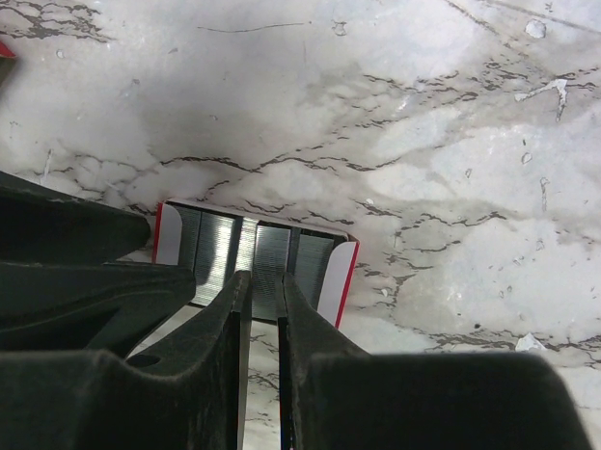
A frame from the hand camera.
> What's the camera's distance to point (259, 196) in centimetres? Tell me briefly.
About 15.3 cm from the camera.
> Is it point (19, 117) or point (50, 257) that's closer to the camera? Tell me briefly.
Looks like point (50, 257).
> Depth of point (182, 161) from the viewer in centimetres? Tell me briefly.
Somewhere near 15.2 cm.
